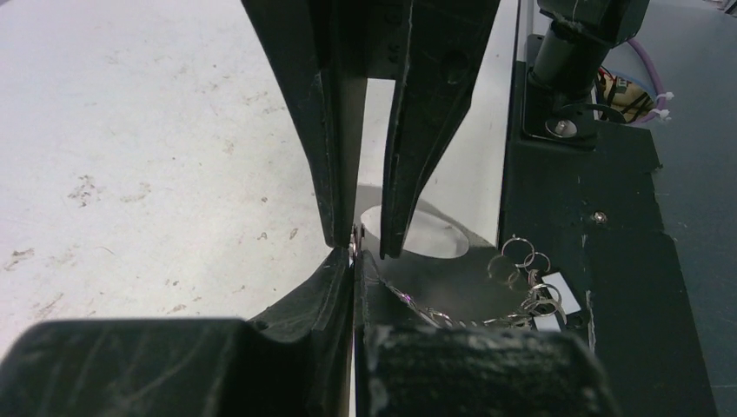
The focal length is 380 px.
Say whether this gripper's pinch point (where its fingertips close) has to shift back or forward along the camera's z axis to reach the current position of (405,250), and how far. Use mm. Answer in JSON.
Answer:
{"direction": "forward", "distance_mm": 143}

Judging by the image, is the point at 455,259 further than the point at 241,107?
No

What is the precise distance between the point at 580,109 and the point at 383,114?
0.20 m

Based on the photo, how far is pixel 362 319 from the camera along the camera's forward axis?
3.07 inches

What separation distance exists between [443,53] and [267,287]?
8.53 inches

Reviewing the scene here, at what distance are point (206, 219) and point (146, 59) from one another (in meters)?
0.27

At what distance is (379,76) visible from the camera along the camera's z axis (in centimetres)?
16.2

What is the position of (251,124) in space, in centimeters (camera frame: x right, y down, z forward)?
(-11.6, -8.9, 37.8)

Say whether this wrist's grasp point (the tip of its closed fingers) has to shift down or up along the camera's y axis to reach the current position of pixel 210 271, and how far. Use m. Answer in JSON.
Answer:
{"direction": "down", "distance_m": 0.026}

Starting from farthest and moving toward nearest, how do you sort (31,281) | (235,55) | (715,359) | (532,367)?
(235,55)
(31,281)
(715,359)
(532,367)

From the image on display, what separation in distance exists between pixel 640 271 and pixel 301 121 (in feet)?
0.94

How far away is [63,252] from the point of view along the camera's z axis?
0.29m

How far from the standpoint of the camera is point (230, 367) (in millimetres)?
34

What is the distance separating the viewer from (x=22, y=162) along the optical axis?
1.129 ft

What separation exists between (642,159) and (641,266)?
125mm

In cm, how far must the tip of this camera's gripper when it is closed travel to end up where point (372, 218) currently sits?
16.1

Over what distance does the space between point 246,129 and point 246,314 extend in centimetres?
19.4

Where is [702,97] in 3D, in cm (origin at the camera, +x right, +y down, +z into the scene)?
(37.3, -12.8, 41.2)

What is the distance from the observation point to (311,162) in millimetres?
131

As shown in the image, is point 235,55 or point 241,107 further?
point 235,55

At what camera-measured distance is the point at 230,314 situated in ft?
0.85

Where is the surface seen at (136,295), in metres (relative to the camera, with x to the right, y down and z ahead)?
(-0.164, 0.059, 0.267)

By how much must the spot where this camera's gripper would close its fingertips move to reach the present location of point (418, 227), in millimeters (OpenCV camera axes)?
(47, -6, 156)

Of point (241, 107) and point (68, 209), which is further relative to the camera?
point (241, 107)

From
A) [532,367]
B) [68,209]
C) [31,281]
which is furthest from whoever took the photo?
[68,209]

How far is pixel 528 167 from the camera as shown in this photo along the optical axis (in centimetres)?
34.5

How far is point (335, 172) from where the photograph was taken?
132 millimetres
